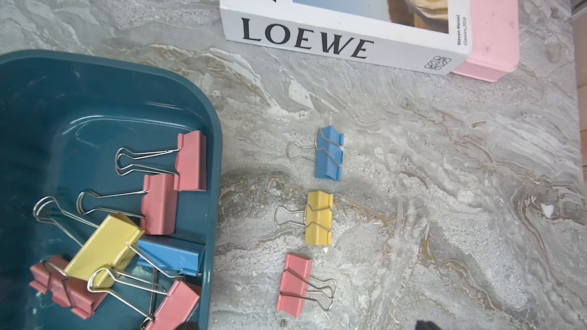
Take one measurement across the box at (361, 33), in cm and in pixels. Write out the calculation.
Actual span ≈ 27.3 cm
Edges: (224, 33), (471, 33)
Span in pixels = 471 − 224 = 247 px
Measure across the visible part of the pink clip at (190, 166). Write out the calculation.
Actual span ≈ 5.1 cm
Edges: (190, 132), (190, 190)
Span in pixels = 190 − 132 = 58 px
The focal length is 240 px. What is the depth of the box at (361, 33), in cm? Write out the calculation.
Distance = focal length × actual span / span in pixels = 240 × 27.3 / 247 = 26.5 cm
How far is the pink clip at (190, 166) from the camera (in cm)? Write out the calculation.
Distance = focal length × actual span / span in pixels = 240 × 5.1 / 58 = 21.1 cm
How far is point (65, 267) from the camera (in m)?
0.178
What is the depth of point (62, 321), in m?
0.199
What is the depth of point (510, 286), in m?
0.299
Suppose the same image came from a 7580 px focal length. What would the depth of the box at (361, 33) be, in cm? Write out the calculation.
Distance = focal length × actual span / span in pixels = 7580 × 27.3 / 247 = 837.8 cm
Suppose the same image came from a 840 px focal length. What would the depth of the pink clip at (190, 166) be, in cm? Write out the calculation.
Distance = focal length × actual span / span in pixels = 840 × 5.1 / 58 = 73.9 cm
